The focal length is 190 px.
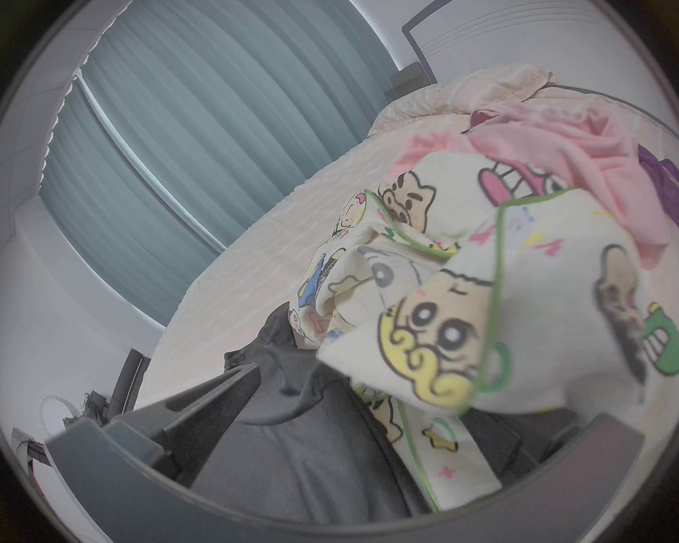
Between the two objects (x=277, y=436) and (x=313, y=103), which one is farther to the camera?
(x=313, y=103)

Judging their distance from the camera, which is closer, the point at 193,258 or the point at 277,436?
the point at 277,436

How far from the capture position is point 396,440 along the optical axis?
0.079 metres

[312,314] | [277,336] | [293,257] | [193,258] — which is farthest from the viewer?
[193,258]

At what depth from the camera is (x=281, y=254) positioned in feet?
1.267

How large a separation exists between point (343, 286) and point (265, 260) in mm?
365

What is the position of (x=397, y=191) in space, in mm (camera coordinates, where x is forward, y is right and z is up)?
(107, 36, 49)

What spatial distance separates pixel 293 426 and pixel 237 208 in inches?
56.35

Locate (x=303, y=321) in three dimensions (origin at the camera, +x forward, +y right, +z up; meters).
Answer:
(0.141, -0.028, -0.039)

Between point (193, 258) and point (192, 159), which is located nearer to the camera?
point (192, 159)

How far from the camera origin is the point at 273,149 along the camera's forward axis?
1.036 meters

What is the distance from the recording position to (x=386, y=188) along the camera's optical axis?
4.66 inches

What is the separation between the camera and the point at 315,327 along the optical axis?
14.1 cm

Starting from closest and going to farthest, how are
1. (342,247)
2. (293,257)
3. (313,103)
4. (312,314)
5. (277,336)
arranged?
(342,247) < (312,314) < (277,336) < (293,257) < (313,103)

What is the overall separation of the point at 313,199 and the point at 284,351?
0.477 m

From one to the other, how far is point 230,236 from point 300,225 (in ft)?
3.911

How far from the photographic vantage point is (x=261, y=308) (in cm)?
28.3

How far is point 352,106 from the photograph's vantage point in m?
0.956

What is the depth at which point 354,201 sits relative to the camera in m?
0.168

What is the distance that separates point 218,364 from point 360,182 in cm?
45.1

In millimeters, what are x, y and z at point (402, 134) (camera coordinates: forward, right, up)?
(470, 191, 413)

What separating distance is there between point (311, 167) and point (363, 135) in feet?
1.364

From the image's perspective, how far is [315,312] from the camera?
13.4 cm
